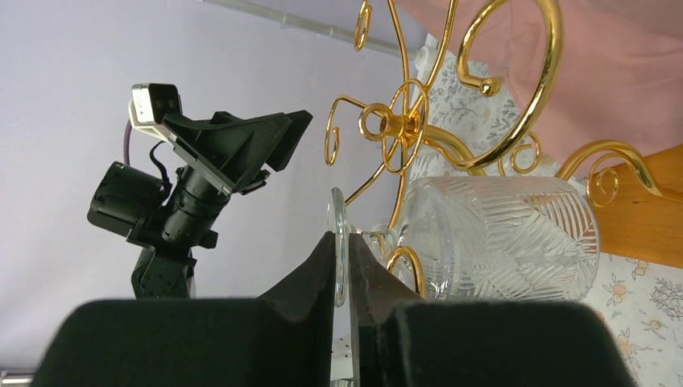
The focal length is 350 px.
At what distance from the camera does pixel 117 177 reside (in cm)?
36.3

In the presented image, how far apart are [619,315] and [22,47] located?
1.009m

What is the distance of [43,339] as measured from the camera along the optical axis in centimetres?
74.0

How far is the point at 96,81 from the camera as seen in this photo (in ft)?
2.210

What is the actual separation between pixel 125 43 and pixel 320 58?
391 millimetres

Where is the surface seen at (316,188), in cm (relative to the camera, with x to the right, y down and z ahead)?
(-6.9, -2.2, 84.0)

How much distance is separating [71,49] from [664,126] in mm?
910

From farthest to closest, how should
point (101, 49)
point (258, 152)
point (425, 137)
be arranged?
point (101, 49), point (258, 152), point (425, 137)

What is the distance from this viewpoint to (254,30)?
730mm

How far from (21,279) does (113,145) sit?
33.5 cm

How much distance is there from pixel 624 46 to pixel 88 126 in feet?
2.828

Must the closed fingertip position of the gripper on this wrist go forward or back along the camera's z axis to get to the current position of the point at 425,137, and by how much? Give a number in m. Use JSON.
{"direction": "forward", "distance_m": 0.058}

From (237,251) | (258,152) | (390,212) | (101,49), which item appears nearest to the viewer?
(258,152)

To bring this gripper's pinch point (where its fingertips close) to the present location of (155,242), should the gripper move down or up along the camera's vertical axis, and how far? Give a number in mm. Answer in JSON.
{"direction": "down", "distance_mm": 32}

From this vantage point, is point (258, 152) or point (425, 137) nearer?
point (425, 137)

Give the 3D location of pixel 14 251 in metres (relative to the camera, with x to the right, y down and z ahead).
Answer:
(-0.666, 0.108, 0.693)

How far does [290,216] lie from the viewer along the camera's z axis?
32.96 inches

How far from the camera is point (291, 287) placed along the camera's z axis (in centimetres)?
8.6

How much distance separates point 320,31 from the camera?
742 mm

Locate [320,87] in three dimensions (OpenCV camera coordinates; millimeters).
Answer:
(-54, -251, 794)

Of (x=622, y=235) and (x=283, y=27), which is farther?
(x=283, y=27)

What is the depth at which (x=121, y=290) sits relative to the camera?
76.4cm

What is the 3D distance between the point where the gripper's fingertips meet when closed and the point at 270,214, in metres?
0.696

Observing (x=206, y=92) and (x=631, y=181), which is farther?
(x=206, y=92)

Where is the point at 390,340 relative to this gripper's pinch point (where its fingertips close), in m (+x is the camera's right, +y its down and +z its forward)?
(0.005, -0.004, -0.114)

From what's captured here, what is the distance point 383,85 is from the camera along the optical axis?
83.4 cm

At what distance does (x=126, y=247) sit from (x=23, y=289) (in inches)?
8.27
